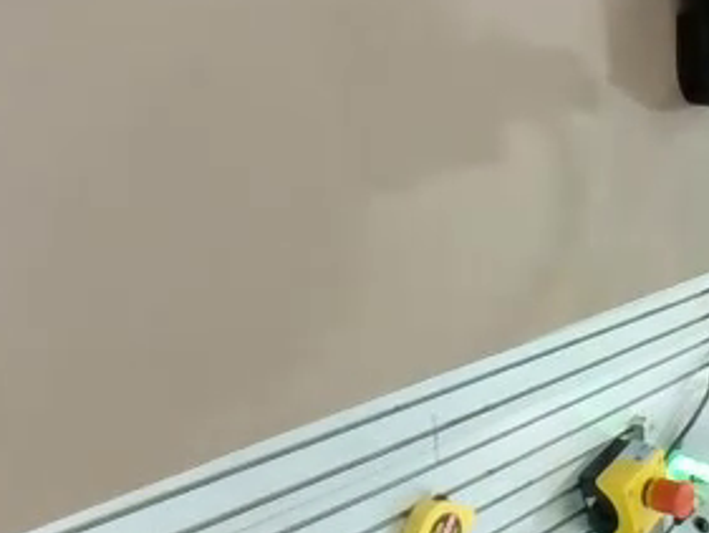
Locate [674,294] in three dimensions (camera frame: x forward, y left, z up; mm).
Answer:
(976, -355, -26)

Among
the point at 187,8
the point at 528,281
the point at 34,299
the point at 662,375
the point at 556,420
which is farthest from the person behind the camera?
the point at 662,375

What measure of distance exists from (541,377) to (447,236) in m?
0.34

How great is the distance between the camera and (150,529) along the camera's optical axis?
57.8cm

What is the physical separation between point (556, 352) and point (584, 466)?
13.9 centimetres

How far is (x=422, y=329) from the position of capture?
0.53 meters

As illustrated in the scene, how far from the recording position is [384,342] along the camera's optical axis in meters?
0.51

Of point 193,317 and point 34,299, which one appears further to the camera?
point 193,317

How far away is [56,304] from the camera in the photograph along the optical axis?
0.39 metres

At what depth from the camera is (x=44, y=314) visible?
38.1 cm

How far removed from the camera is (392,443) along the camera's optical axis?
714mm

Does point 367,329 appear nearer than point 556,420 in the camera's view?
Yes

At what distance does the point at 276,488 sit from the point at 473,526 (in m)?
0.23

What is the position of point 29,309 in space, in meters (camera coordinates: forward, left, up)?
(0.376, 0.140, -0.016)

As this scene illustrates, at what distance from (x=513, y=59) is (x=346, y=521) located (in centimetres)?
36.6

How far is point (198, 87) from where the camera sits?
1.386ft

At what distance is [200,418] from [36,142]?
153 mm

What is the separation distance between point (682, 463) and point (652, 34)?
505mm

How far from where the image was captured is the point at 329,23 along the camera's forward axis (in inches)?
18.51

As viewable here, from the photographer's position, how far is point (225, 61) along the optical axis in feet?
1.42

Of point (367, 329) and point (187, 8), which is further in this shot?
point (367, 329)

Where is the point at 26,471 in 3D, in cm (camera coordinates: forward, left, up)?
(37.8, 14.5, -8.6)

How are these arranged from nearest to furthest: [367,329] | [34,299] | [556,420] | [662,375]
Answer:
[34,299] < [367,329] < [556,420] < [662,375]
